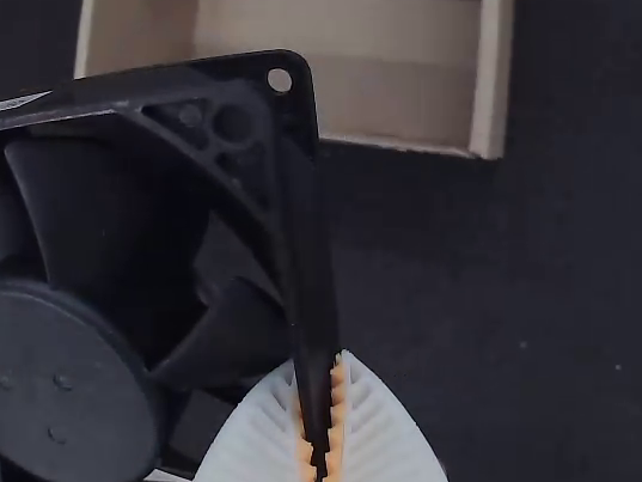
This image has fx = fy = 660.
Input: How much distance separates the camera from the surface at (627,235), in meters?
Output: 0.280 m.
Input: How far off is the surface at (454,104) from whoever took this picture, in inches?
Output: 11.8 in.
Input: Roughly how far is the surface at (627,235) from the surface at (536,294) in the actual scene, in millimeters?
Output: 54 mm.
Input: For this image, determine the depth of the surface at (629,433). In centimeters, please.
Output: 28.9 cm.
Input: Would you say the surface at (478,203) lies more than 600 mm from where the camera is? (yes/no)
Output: No.
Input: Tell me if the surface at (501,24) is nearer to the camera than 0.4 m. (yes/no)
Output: Yes.
